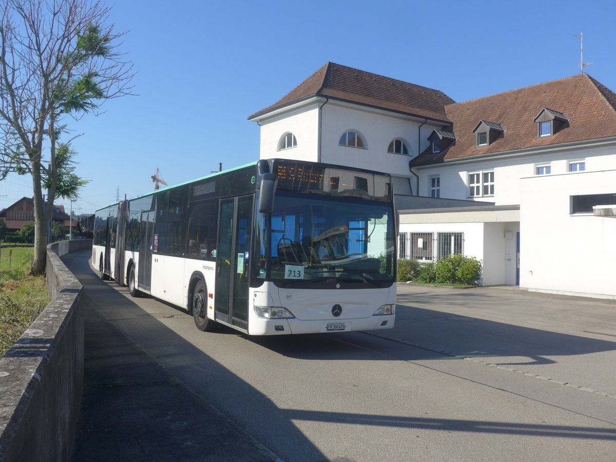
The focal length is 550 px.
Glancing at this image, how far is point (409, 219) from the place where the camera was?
25953mm

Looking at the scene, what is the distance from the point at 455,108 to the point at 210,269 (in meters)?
38.0

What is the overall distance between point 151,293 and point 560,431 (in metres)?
11.1

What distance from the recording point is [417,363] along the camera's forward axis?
845 cm

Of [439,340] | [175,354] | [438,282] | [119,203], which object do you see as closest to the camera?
[175,354]

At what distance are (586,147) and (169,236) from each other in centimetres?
2575

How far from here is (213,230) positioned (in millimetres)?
10234

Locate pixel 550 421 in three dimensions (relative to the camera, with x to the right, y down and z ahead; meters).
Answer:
(2.52, 1.97, 5.70)

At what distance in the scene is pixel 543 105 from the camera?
119 feet

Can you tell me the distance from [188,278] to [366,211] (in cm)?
439

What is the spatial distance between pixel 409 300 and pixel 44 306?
35.9ft

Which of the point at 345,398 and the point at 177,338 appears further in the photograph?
the point at 177,338

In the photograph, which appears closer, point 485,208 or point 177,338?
point 177,338

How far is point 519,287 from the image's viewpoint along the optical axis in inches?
837

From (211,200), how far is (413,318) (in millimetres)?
5987

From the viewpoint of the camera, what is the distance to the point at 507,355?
9.23m

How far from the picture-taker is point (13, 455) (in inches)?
94.0

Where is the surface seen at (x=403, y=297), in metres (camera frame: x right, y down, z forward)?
(3.24, 2.26, 18.69)

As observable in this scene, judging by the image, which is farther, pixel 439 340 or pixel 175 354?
pixel 439 340

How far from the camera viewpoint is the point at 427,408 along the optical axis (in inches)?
236

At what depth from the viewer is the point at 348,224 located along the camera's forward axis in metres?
8.84

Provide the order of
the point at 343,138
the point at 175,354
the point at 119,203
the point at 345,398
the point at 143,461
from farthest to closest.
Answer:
1. the point at 343,138
2. the point at 119,203
3. the point at 175,354
4. the point at 345,398
5. the point at 143,461

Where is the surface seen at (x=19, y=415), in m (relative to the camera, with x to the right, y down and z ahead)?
(-1.37, 0.87, 2.60)
